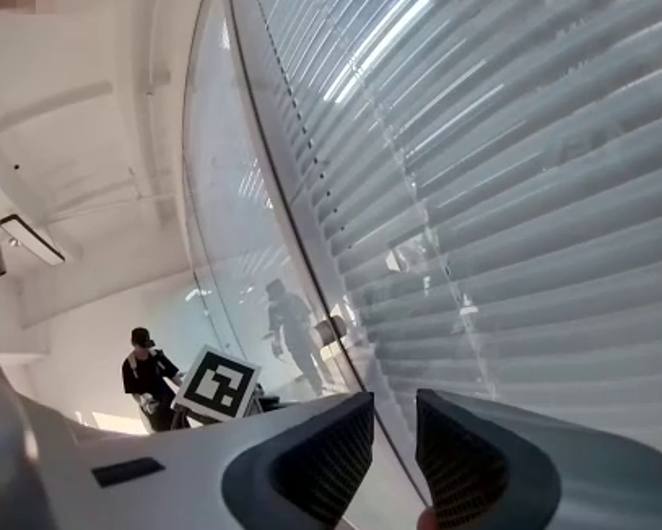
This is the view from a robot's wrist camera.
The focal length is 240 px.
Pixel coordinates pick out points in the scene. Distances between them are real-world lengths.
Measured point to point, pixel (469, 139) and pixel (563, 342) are 13.6 cm apart.
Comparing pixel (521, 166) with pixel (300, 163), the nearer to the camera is pixel (521, 166).
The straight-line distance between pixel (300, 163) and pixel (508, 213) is 24.8 cm.
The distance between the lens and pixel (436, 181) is 14.9 cm.
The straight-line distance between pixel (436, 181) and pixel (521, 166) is 5.8 cm.
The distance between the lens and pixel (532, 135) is 8.9 cm.
